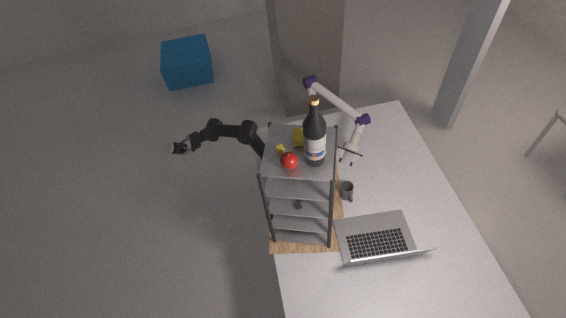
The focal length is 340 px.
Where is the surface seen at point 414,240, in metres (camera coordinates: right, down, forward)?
(0.612, 0.383, 1.627)

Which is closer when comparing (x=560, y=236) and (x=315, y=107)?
(x=315, y=107)

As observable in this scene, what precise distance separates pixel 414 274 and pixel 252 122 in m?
1.00

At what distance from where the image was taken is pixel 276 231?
1711mm

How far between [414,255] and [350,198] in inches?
15.16

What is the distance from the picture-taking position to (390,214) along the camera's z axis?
5.626 ft

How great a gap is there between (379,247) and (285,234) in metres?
0.45

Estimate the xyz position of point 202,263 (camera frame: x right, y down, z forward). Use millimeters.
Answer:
(-538, 702, 2300)

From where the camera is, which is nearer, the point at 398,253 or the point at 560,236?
the point at 398,253

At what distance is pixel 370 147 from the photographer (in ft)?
6.53

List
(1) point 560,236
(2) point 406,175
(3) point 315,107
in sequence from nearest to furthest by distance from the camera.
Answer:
(3) point 315,107
(2) point 406,175
(1) point 560,236

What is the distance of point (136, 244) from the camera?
242.2 cm

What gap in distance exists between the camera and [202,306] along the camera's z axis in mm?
2133

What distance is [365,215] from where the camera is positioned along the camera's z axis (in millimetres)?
1723

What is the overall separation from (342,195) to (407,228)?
1.128 ft

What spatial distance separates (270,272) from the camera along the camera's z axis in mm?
2230

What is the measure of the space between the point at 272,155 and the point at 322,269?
0.65 m

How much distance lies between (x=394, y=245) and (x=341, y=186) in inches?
14.87

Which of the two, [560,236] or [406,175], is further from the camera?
[560,236]

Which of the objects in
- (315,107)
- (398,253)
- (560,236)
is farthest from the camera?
(560,236)

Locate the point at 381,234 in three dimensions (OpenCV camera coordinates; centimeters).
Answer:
(47.2, 35.9, 165.8)

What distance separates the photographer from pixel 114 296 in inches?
87.08

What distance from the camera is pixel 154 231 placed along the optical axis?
2469 mm
